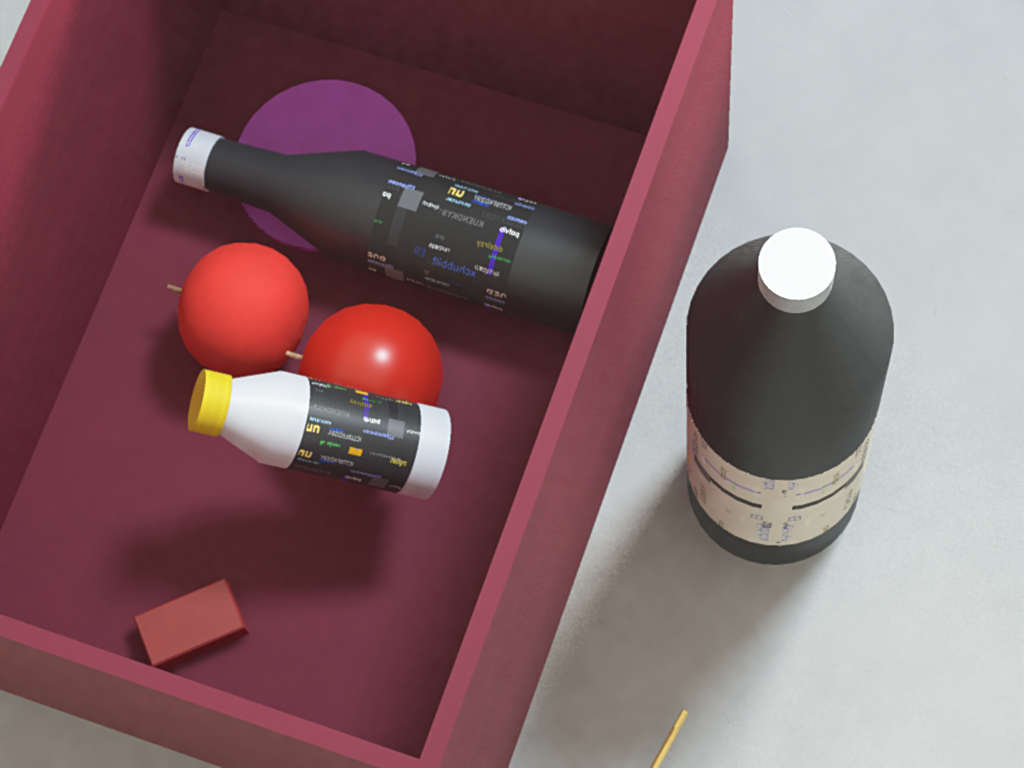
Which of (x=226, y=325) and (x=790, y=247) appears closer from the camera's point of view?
(x=790, y=247)

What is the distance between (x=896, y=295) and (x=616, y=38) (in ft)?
0.675

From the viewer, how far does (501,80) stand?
1331 millimetres

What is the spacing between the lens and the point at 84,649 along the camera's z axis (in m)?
1.041

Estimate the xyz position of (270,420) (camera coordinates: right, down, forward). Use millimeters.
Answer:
(-114, 17, 1169)

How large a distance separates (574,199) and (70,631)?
34.8 centimetres

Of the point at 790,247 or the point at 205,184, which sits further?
the point at 205,184

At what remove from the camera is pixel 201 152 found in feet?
4.247

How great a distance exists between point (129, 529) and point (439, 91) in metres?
0.291

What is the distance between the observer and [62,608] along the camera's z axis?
4.176 ft

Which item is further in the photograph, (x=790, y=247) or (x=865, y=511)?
(x=865, y=511)

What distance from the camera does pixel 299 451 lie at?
117.6 cm

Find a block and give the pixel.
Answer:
[191,625]

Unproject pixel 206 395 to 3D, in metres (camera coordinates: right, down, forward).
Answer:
(-0.144, 0.005, 1.165)

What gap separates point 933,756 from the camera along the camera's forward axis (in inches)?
48.09

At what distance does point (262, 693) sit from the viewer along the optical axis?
1.252m

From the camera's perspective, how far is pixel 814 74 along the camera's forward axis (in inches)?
52.79

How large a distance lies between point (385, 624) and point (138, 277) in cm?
23.5
